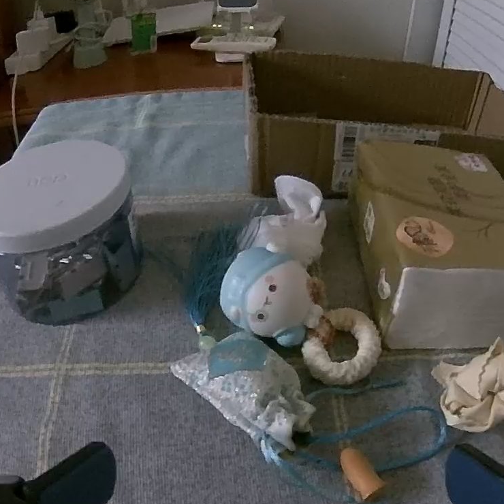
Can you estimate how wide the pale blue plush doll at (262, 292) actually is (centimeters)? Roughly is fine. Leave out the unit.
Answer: 5
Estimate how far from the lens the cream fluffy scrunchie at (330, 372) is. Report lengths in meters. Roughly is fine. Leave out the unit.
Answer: 0.25
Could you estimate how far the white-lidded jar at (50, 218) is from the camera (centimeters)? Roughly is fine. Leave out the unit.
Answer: 23
